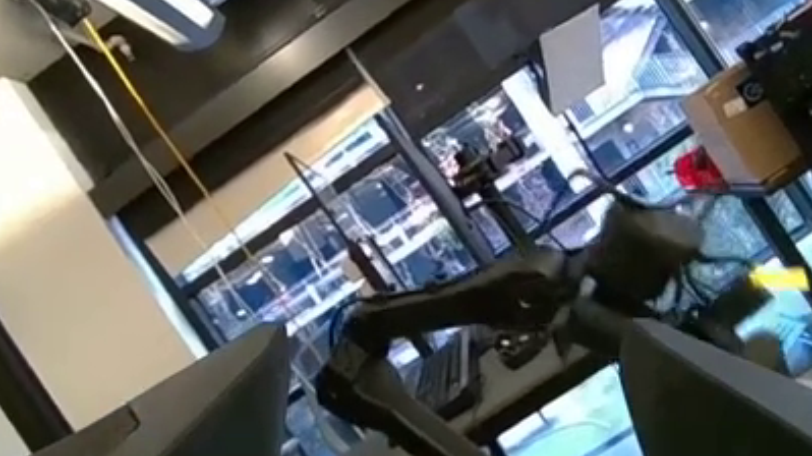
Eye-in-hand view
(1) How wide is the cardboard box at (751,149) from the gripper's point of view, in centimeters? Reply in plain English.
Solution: Measured across, the cardboard box at (751,149) comes to 24.7cm.
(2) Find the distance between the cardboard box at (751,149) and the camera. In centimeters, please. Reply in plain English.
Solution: The distance from the camera to the cardboard box at (751,149) is 214.9cm.
